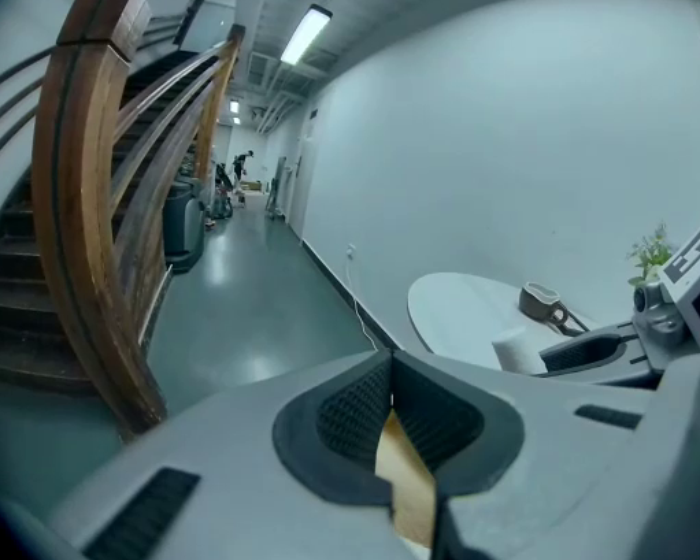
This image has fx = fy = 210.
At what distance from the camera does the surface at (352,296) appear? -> 162.8cm.
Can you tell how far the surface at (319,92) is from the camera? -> 224.3cm.
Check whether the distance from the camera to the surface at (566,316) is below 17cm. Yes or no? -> No.
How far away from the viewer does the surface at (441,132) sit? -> 81.3cm.
